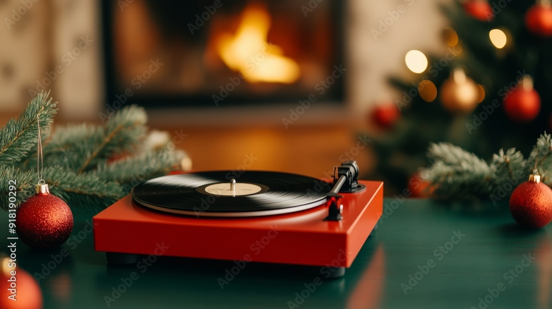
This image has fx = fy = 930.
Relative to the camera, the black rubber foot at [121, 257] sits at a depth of 51.8in.
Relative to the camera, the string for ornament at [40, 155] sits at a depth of 65.6in.
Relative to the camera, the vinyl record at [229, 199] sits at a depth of 51.8in.
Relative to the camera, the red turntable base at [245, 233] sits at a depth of 49.0in.
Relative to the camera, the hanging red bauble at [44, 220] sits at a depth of 53.4in.
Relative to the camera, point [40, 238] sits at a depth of 53.7in.
